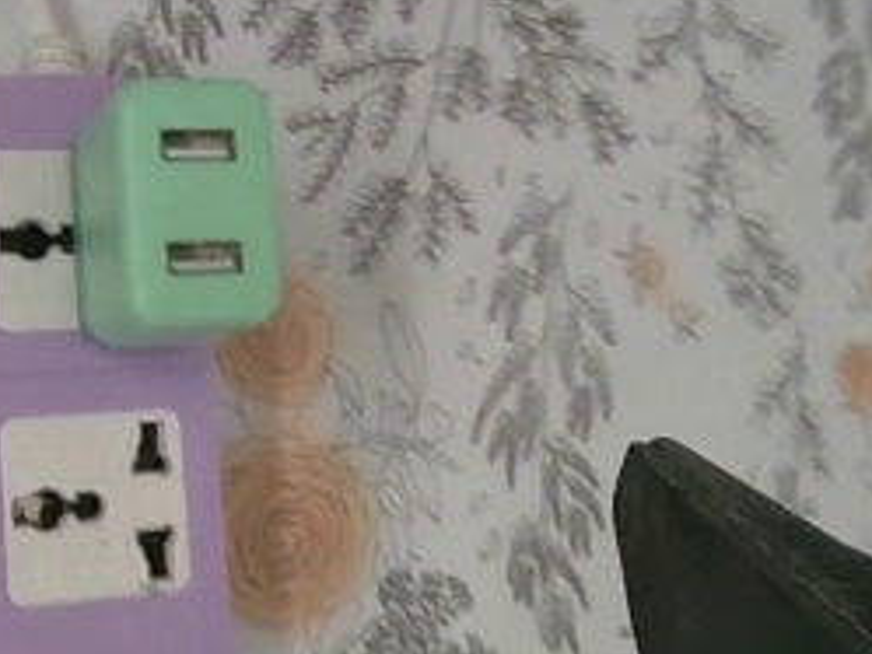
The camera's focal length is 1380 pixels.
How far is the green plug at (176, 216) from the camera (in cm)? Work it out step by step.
Actual size ~ 4.1 cm
Edges: (170, 83), (183, 342)
Size in the image = sqrt((183 - 170)**2 + (342 - 83)**2) = 259 px
Distance = focal length * actual size / size in the image = 1380 * 4.1 / 259 = 21.8 cm
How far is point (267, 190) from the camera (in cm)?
22.2
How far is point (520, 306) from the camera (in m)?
0.323
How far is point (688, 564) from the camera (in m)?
0.122
